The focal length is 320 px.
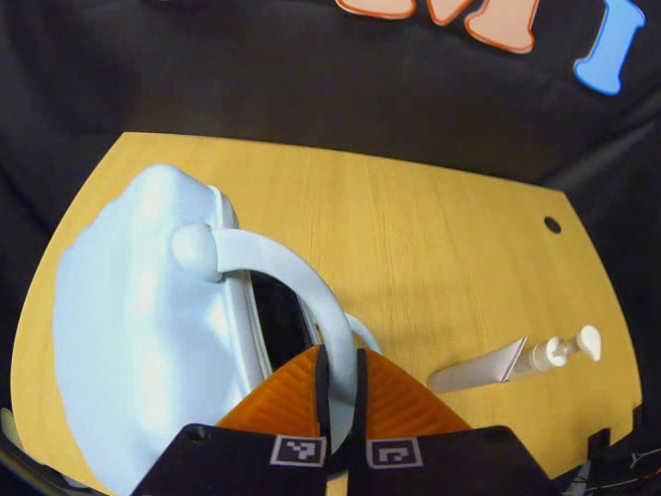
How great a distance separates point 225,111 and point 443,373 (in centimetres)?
58.6

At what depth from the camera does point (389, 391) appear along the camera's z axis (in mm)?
103

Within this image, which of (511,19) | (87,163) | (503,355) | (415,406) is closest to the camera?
(415,406)

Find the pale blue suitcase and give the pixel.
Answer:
(135,336)

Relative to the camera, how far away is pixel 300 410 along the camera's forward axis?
0.302 ft

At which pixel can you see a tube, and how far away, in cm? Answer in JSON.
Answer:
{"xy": [478, 369], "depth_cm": 27.7}

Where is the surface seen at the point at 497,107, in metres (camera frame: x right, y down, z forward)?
(0.313, -0.295, 0.484)

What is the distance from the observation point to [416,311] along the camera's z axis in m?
0.439

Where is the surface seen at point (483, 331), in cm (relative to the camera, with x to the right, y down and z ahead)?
(23.0, 15.0, 43.2)

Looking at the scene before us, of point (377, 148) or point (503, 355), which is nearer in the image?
point (503, 355)

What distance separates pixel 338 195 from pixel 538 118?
1.482ft

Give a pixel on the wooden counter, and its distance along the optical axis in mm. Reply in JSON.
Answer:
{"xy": [409, 246], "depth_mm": 509}

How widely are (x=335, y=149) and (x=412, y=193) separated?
18.0 centimetres

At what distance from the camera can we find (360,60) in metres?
0.418

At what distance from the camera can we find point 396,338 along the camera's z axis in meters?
0.407

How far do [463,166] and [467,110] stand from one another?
6.32 inches

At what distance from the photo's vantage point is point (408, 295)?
453mm

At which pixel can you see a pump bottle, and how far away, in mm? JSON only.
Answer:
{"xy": [558, 351], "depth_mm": 258}

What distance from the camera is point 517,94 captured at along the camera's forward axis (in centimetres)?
45.1

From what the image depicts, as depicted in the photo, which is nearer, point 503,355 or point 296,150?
point 503,355

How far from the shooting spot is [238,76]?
0.442m
